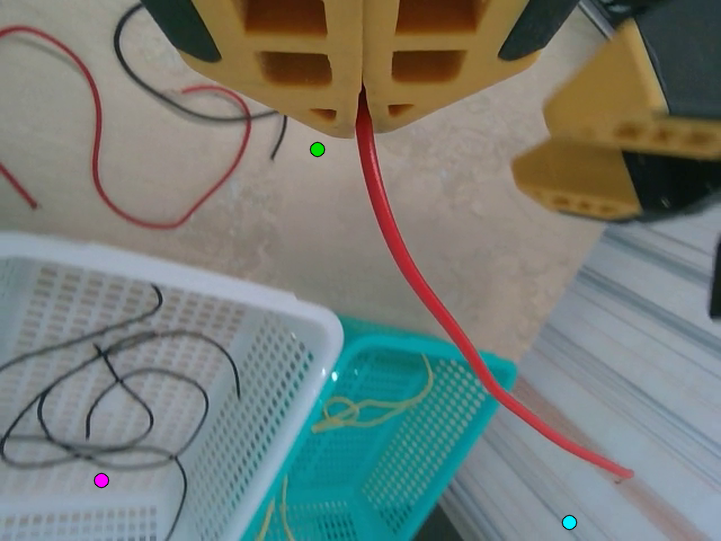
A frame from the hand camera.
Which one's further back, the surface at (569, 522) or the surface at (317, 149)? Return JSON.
{"result": "surface at (569, 522)"}
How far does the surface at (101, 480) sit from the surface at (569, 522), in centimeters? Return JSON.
{"result_cm": 64.5}
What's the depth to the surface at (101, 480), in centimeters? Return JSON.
{"result_cm": 44.6}
